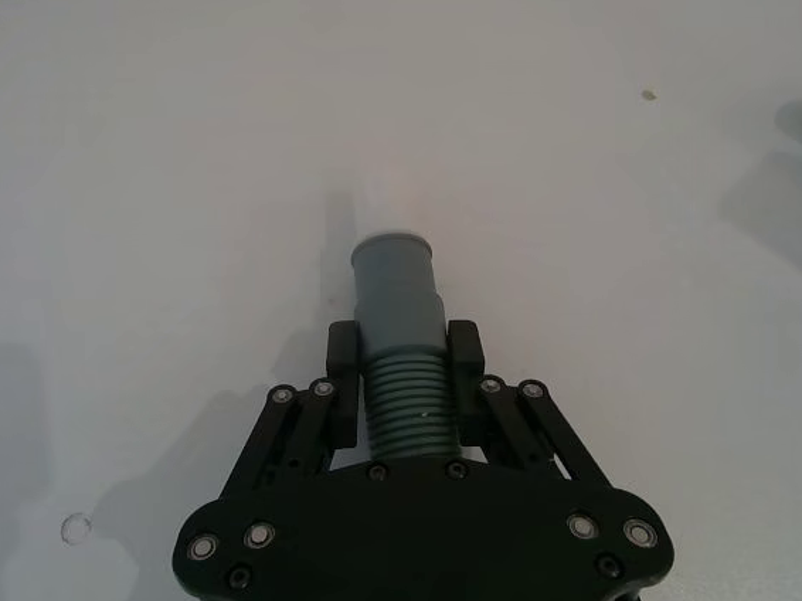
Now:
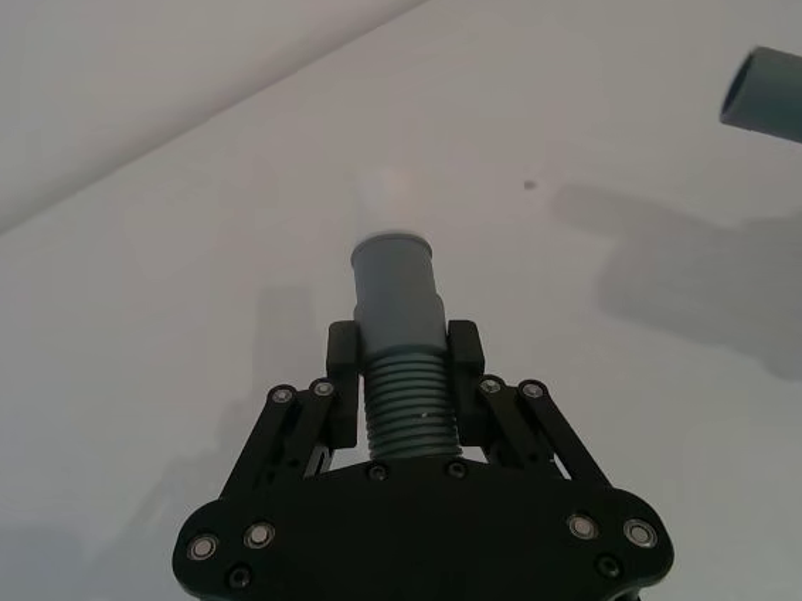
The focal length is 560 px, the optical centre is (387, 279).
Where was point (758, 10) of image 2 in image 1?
out of view
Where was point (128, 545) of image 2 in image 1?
[104, 385]
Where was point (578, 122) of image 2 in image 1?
[723, 46]
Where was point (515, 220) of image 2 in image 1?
[633, 133]
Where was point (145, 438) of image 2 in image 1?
[147, 270]
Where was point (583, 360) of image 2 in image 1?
[686, 309]
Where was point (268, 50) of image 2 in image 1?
out of view
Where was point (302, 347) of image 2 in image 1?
[353, 214]
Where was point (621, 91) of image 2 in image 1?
[777, 26]
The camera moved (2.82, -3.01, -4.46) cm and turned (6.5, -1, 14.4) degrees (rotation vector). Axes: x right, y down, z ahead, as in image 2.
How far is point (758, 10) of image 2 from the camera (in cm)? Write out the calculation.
Match in image 1: out of view, so can't triangulate
Estimated depth ~ 40.7 cm
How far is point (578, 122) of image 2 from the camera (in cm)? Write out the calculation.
Match in image 1: (723, 46)
Lens distortion: small
Corrected for the turn = (723, 46) rotated by (-6.5, 1, -14.4) degrees = (662, 42)
Shift in x = 662 - 578 = 84 px
Pixels from centre = 662 - 387 = 275 px
Depth = (focal length * move right - pixels from centre * move ahead) / shift = (560 * 2.82 - 275 * (-4.46)) / 84 = (1579.2 - (-1226.5)) / 84 = 2805.7 / 84 = 33.4 cm
